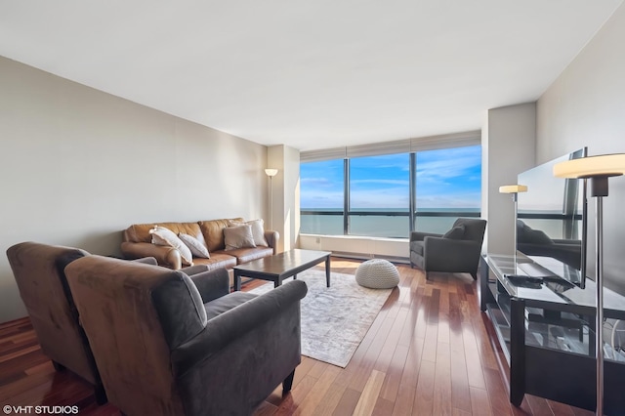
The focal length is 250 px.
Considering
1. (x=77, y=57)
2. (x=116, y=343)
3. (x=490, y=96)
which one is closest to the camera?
(x=116, y=343)

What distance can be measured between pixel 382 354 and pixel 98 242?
3.13m

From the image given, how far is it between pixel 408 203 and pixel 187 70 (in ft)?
13.7

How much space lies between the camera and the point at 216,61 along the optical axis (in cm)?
225

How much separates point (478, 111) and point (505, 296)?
2500 millimetres

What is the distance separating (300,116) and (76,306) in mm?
3154

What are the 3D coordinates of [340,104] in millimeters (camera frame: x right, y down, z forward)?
(351, -1312, 3203)

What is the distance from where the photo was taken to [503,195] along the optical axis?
3336 millimetres

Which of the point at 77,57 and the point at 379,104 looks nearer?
the point at 77,57

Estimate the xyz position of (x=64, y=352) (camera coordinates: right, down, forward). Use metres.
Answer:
(-1.48, 0.86, 1.52)

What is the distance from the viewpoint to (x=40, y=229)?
2.42 metres

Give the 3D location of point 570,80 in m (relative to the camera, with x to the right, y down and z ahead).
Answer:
(2.34, -1.15, 2.30)

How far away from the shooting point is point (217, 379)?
1042 mm

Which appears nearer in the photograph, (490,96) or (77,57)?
(77,57)

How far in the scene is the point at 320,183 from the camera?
20.2 feet

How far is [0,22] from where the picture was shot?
5.86ft

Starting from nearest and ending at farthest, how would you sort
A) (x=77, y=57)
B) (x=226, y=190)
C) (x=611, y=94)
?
(x=611, y=94) < (x=77, y=57) < (x=226, y=190)

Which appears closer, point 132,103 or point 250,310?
point 250,310

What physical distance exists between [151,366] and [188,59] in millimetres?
2327

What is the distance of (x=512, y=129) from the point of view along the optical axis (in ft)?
10.8

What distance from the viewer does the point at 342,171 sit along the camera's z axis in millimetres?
5566

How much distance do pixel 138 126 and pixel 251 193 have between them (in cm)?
222

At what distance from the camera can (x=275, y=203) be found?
210 inches
